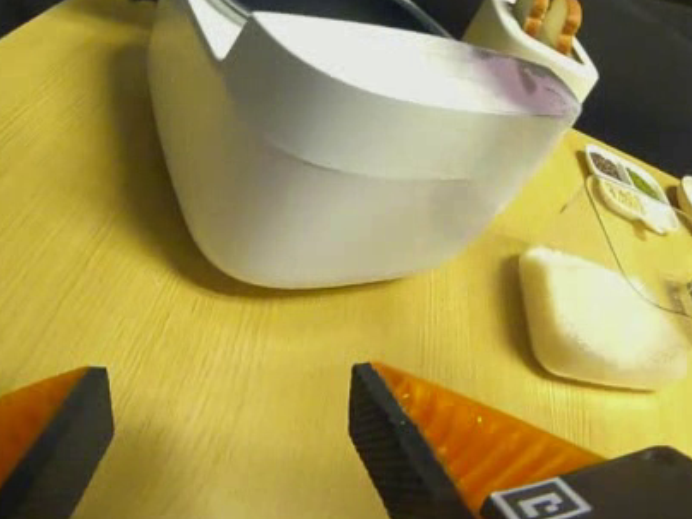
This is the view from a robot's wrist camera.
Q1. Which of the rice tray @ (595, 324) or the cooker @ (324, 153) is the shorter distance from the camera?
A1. cooker

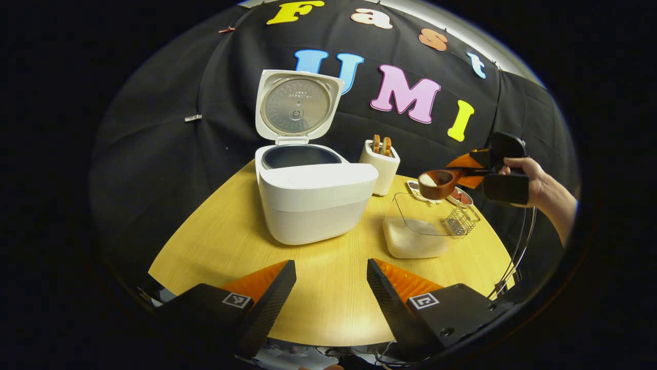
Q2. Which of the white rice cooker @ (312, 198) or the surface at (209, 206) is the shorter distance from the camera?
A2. white rice cooker @ (312, 198)

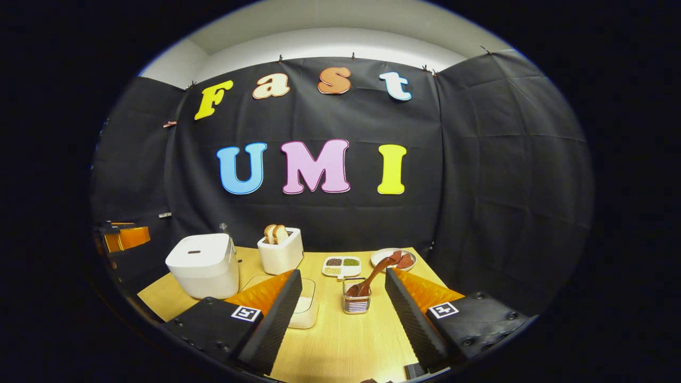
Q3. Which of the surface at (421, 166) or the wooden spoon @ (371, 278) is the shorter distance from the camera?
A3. wooden spoon @ (371, 278)

